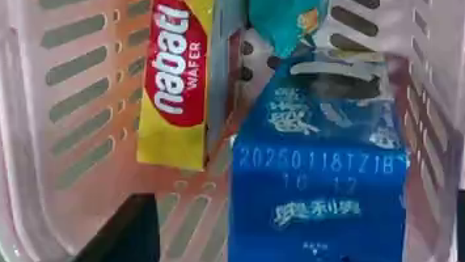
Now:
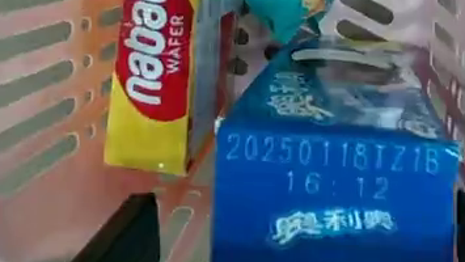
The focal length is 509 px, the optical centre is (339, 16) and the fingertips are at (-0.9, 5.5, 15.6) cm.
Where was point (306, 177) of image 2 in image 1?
[297, 178]
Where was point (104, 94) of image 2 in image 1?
[133, 103]
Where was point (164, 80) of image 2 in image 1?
[185, 95]
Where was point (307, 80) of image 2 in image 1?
[301, 96]
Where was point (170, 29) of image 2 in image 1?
[189, 53]
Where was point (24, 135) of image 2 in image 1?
[74, 141]
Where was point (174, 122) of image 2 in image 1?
[194, 127]
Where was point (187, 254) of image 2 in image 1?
[208, 233]
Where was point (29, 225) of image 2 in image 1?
[81, 211]
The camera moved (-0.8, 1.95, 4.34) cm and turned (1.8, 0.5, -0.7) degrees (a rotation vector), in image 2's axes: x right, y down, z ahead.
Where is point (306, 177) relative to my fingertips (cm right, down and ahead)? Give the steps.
In image 1: (297, 178)
Lens distortion: small, but the point shifts too little to triangulate reliably
Estimated depth ≈ 11.9 cm
Right of the camera = (x - centre x) × depth / focal length = (306 - 339) × 11.9 / 509 = -0.8 cm
Down from the camera = (y - centre y) × depth / focal length = (177 - 16) × 11.9 / 509 = 3.8 cm
Offset = (right, down, depth) - fingertips = (-0.8, 3.8, 11.9) - (-0.9, 5.5, 15.6) = (0.1, -1.7, -3.7) cm
If I closed now, would that point be between the fingertips? no
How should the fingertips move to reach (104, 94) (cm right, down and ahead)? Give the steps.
In image 1: (133, 103)
Lens distortion: small
Without the rotation = (133, 103) rotated by (-1.8, -0.5, 0.7) degrees = (125, 117)
Shift in y = 117 - 94 = 23 px
Pixels from centre = 117 - 16 = 101 px
Depth = (focal length × move down - pixels from centre × move ahead) / shift = (509 × 1.95 - 101 × 4.34) / 23 = (992.55 - 438.34) / 23 = 554.21 / 23 = 24.1 cm
Right of the camera = (x - centre x) × depth / focal length = (104 - 339) × 24.1 / 509 = -11.1 cm
Down from the camera = (y - centre y) × depth / focal length = (94 - 16) × 24.1 / 509 = 3.7 cm
Offset = (right, down, depth) - fingertips = (-11.1, 3.7, 24.1) - (-0.9, 5.5, 15.6) = (-10.2, -1.8, 8.5) cm
If I closed now, would that point be between the fingertips? no
